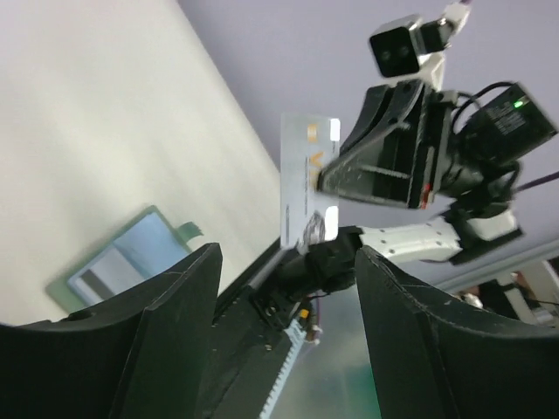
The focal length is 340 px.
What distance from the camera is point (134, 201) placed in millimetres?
394

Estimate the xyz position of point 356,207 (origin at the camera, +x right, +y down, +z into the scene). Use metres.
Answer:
(0.173, -0.007, 0.812)

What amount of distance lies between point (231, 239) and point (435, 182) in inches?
12.72

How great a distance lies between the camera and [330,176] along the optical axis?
0.760 feet

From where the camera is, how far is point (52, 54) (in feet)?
1.29

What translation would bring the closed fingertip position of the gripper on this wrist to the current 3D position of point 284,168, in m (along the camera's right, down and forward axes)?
(-0.001, -0.046, 0.071)

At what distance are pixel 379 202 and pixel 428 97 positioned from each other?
93 millimetres

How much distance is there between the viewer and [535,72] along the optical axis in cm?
62.4

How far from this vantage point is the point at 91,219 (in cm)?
33.6

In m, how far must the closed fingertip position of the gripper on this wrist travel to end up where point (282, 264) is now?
0.43

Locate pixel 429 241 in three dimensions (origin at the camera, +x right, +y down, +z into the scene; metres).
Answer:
(0.224, 0.048, 0.524)

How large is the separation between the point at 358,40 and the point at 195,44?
0.35 metres

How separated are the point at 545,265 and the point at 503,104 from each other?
70.5 centimetres

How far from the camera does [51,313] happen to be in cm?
26.9

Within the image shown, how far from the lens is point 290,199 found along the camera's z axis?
8.79 inches

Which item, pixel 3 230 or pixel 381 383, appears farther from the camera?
pixel 3 230

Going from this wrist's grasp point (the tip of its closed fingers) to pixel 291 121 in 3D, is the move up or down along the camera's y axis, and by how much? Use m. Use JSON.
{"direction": "up", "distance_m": 0.076}

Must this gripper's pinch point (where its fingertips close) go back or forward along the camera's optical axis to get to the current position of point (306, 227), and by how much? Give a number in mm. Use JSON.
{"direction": "forward", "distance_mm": 80}

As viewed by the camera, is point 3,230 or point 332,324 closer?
point 3,230

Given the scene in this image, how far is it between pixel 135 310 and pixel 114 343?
0.02m

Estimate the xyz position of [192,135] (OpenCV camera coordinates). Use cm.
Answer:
(-15.0, -12.2, 55.8)

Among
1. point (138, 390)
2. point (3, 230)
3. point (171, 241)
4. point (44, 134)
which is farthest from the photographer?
point (171, 241)

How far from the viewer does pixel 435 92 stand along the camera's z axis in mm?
269

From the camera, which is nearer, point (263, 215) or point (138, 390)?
point (138, 390)

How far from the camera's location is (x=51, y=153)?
1.100 feet

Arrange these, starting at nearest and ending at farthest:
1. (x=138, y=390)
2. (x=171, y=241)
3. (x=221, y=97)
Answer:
1. (x=138, y=390)
2. (x=171, y=241)
3. (x=221, y=97)

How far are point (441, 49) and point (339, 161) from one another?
0.450 feet
